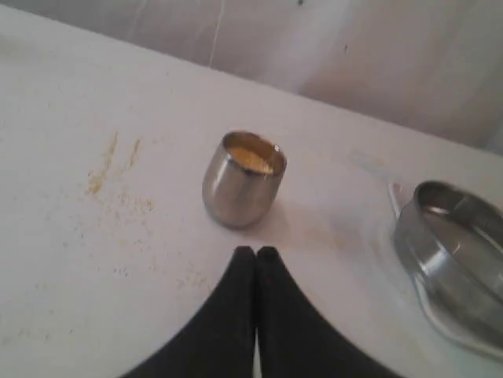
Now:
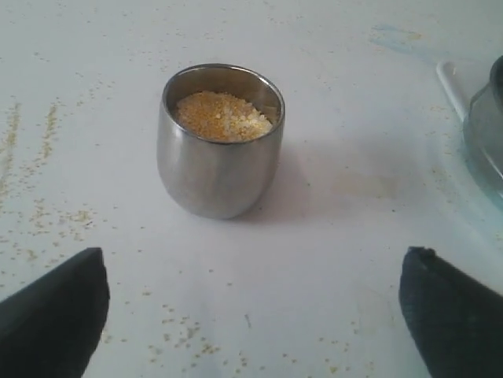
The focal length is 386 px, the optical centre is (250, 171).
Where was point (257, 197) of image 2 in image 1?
[257, 218]
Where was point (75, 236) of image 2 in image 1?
[142, 212]
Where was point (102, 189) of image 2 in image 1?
[161, 192]
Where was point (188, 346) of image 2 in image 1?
[199, 286]
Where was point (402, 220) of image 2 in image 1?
[343, 263]
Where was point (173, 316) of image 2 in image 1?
[192, 269]
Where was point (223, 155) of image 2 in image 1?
[247, 181]
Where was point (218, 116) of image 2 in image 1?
[247, 161]
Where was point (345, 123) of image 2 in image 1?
[320, 200]
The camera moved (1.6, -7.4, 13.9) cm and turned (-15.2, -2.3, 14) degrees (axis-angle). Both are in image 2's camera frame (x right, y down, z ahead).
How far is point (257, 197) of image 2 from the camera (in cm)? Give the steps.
Same point in image 1: (257, 218)
Lens distortion: small
Without the rotation = (257, 218) rotated by (15.2, 2.3, -14) degrees = (271, 111)
Shift in y = 111 - 197 = -86 px
Pixels from centre = 111 - 171 = -60 px
Depth = (focal length * move down - pixels from centre * move ahead) / shift = (386 * (-7.4) - (-60) * 13.9) / (-86) = (-2856.4 - (-834)) / (-86) = -2022.4 / (-86) = 23.5 cm
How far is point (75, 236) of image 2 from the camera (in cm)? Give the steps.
Same point in image 1: (142, 212)
Lens distortion: small
Without the rotation = (142, 212) rotated by (15.2, 2.3, -14) degrees = (159, 133)
Shift in y = 133 - 236 = -103 px
Pixels from centre = 133 - 171 = -38 px
Depth = (focal length * move down - pixels from centre * move ahead) / shift = (386 * (-7.4) - (-38) * 13.9) / (-103) = (-2856.4 - (-528.2)) / (-103) = -2328.2 / (-103) = 22.6 cm
